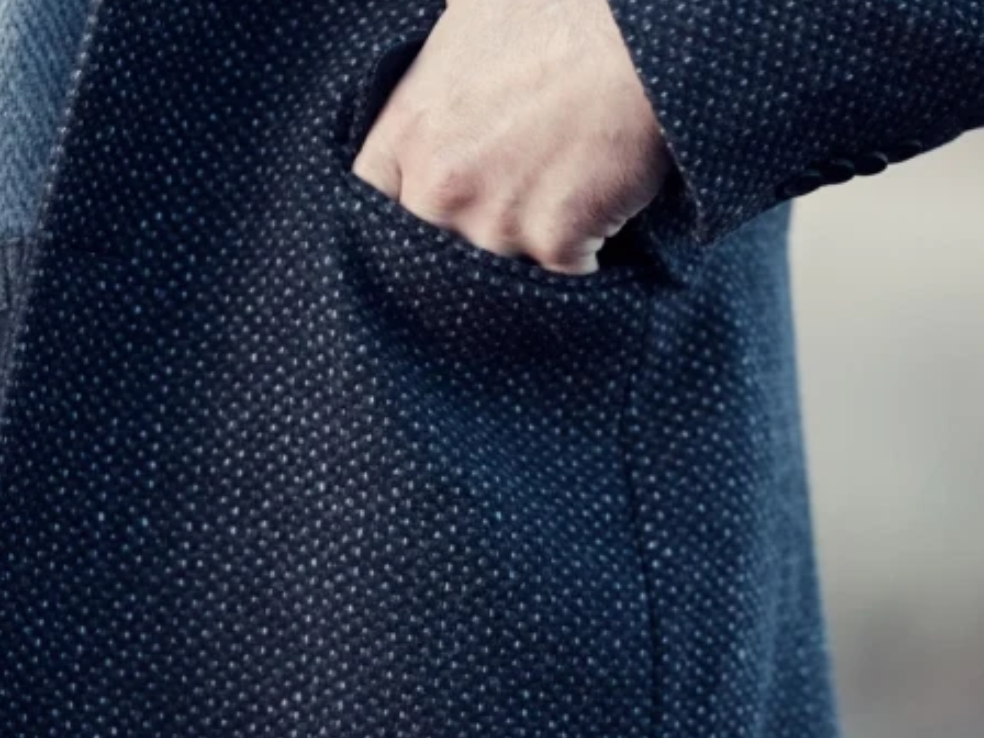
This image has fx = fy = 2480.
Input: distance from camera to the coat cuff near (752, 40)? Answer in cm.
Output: 95.8 centimeters.
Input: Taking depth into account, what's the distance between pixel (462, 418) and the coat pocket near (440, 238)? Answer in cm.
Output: My estimate is 7.7 centimeters.
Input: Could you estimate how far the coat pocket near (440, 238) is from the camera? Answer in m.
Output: It's roughly 0.989 meters from the lens.
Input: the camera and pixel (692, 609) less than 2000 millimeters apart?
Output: Yep.
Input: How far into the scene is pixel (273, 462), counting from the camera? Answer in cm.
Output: 101.1 centimeters, roughly.
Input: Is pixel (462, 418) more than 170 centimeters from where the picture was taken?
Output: Nope.
